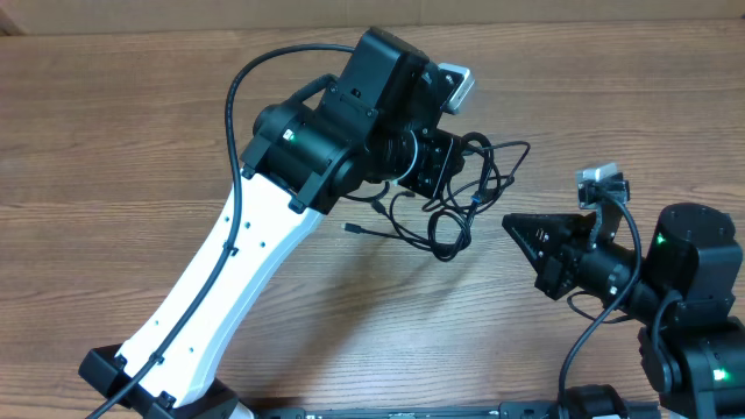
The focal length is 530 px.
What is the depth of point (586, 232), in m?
0.542
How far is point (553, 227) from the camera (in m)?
0.546
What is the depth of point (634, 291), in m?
0.496
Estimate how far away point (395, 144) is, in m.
0.483
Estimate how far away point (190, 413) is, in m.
0.397
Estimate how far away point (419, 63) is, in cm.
43.2
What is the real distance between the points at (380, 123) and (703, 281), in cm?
29.7
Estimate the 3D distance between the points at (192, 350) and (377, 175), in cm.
22.0
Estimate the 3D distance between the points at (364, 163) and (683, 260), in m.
0.276
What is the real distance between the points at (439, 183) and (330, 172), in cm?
16.1
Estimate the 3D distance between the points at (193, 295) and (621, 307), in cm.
39.5
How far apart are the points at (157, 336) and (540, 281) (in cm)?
36.8
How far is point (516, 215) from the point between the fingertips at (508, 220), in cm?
1.2
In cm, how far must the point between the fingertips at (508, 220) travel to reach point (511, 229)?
1.3
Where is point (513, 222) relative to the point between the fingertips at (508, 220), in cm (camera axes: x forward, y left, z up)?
-1.3, -0.3, -0.2
